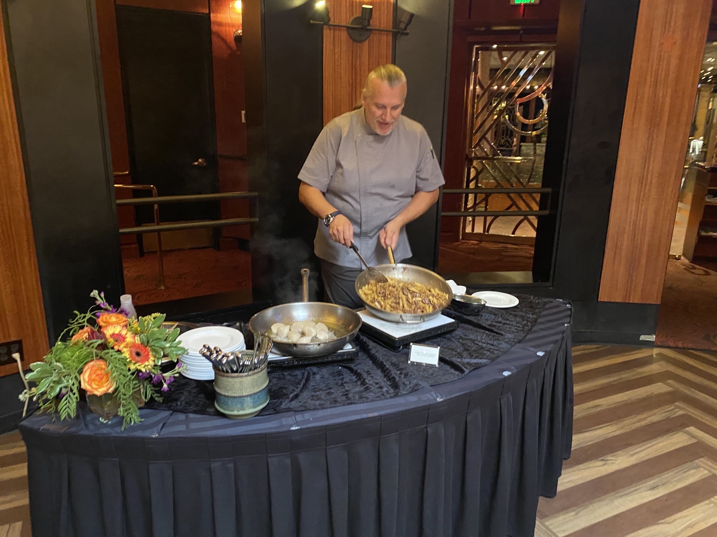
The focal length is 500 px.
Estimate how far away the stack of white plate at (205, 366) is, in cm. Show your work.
Endpoints: (177, 339), (244, 339)
True size ≈ 18.3 cm
Apparent size = 244 - 177 = 67 px
Depth = focal length * true size / apparent size = 500 * 18.3 / 67 = 136.6 cm
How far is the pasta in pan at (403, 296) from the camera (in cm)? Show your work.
Endpoints: (358, 289), (448, 304)
True size ≈ 30.2 cm
Apparent size = sqrt((448 - 358)^2 + (304 - 289)^2) = 91 px
Depth = focal length * true size / apparent size = 500 * 30.2 / 91 = 165.9 cm
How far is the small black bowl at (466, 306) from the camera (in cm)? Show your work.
Endpoints: (451, 299), (483, 309)
True size ≈ 12.4 cm
Apparent size = sqrt((483 - 451)^2 + (309 - 299)^2) = 34 px
Depth = focal length * true size / apparent size = 500 * 12.4 / 34 = 182.4 cm
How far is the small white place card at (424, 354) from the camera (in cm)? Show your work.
Endpoints: (409, 353), (438, 357)
True size ≈ 8.7 cm
Apparent size = sqrt((438 - 409)^2 + (357 - 353)^2) = 29 px
Depth = focal length * true size / apparent size = 500 * 8.7 / 29 = 150.0 cm
